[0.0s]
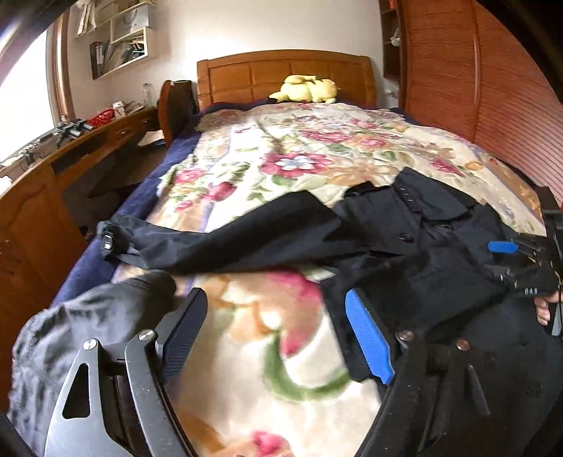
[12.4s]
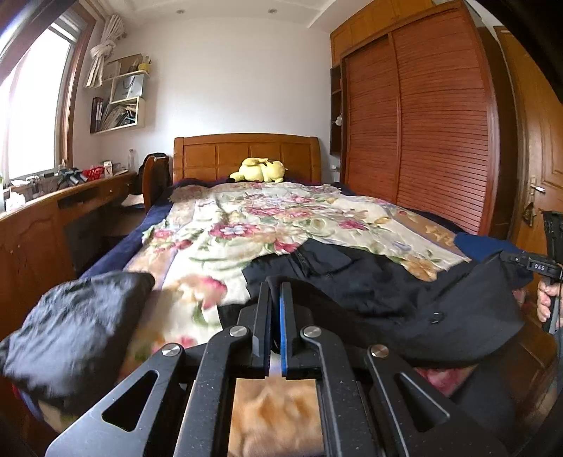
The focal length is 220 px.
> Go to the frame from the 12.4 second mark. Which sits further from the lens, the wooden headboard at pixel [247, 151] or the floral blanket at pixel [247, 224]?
the wooden headboard
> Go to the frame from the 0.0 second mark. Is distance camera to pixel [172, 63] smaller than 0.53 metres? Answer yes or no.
no
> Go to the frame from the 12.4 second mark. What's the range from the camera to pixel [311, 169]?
2.020 metres
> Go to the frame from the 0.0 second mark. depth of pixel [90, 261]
0.293 metres
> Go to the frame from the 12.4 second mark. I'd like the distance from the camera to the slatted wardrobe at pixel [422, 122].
0.907 metres
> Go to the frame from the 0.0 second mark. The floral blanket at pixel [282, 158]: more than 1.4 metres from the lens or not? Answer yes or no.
no
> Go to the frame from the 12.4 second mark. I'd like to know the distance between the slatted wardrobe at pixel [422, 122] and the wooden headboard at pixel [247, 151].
1.438 metres
